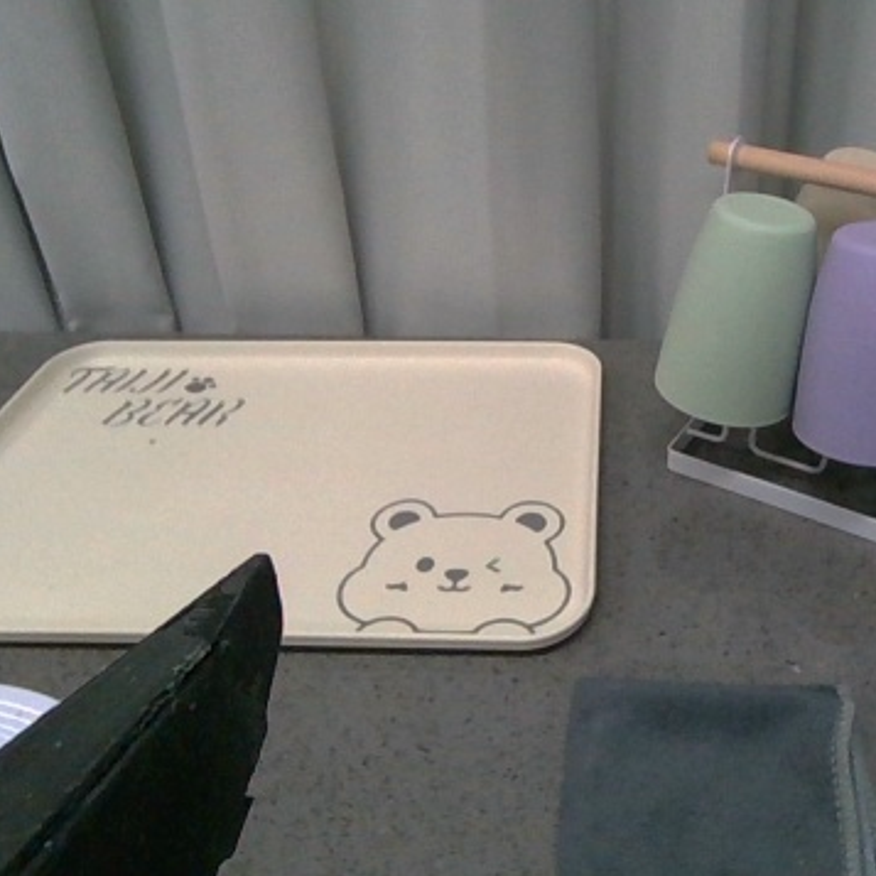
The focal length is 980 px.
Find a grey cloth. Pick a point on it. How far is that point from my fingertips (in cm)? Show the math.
Where the fingertips would meet: at (659, 583), depth ≈ 10.0 cm
Grey cloth: at (715, 803), depth ≈ 37.5 cm
Ahead = object depth - fingertip depth = 37.5 - 10.0 = 27.5 cm
Right of the fingertips ≈ 4.3 cm
Down from the fingertips ≈ 14.7 cm
Straight-line distance = √(ahead² + right² + down²) = √(27.5² + 4.3² + 14.7²) = 31.5 cm
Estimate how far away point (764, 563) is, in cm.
50.6
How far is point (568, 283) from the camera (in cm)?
69.8
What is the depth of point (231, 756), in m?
0.09
